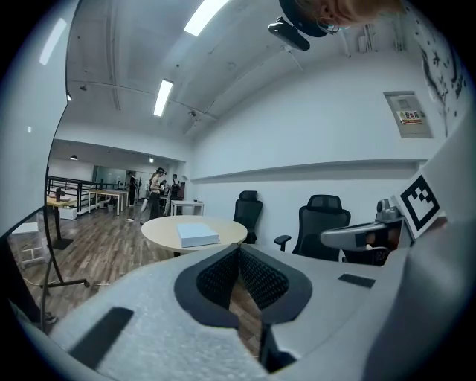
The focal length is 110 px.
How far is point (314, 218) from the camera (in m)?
0.99
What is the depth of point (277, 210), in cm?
147.3
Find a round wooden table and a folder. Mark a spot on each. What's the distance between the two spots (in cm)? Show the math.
Round wooden table: at (224, 227), depth ≈ 110.2 cm
Folder: at (198, 236), depth ≈ 65.0 cm
Offset across the image ≈ 15.1 cm
Depth offset = 110.2 - 65.0 = 45.2 cm
Distance = sqrt(offset across the image^2 + depth offset^2) = sqrt(15.1^2 + 45.2^2) = 47.7 cm
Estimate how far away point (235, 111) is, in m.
2.22
